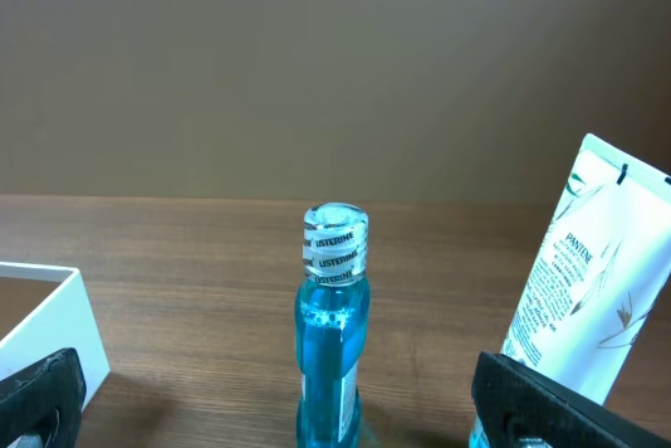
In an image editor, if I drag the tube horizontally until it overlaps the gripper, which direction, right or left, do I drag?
Left
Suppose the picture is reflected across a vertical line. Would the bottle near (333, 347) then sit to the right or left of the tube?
Right
